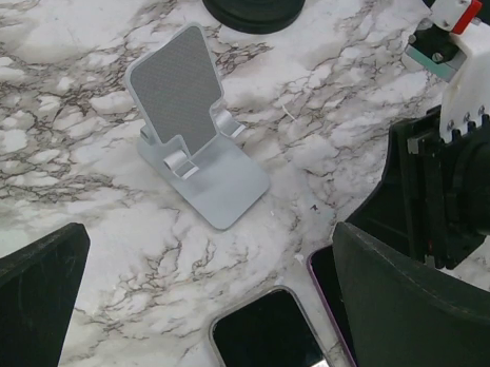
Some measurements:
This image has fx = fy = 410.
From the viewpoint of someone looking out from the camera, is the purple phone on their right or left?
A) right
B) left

A)

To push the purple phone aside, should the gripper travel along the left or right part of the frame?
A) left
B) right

B)

